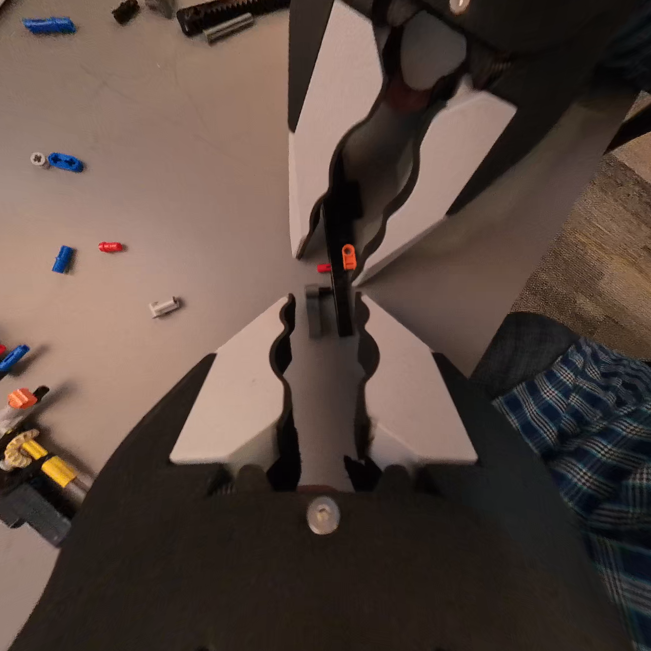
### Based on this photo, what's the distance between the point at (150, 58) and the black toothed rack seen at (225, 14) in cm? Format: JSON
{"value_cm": 5.2}

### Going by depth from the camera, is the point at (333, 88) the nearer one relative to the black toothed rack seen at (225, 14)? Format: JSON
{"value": true}

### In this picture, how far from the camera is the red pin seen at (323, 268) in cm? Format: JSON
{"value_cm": 16.8}

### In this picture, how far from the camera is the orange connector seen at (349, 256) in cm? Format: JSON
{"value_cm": 16.8}

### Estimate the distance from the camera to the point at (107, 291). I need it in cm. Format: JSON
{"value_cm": 15.9}

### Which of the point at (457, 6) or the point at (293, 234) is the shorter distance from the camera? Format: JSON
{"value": "point at (457, 6)"}

